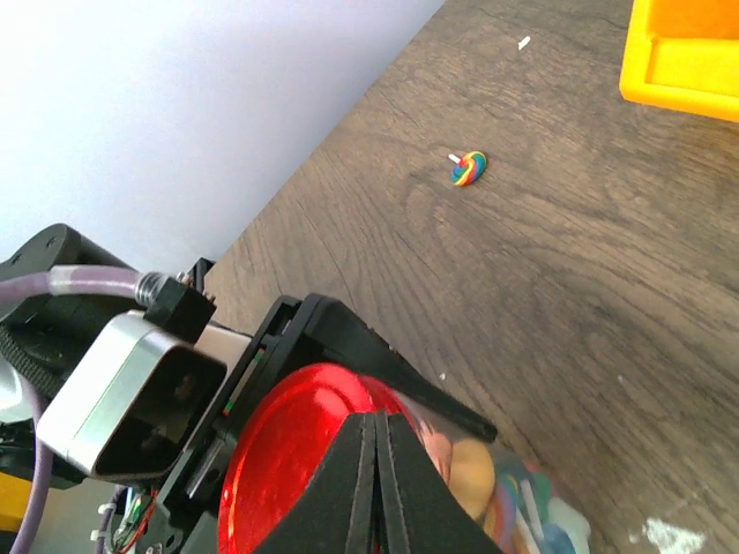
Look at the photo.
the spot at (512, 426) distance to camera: 0.211 m.
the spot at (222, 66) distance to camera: 0.528 m.
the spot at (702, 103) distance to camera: 0.190 m.
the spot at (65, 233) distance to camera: 0.199 m.
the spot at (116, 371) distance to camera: 0.128 m.
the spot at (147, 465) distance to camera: 0.139 m.
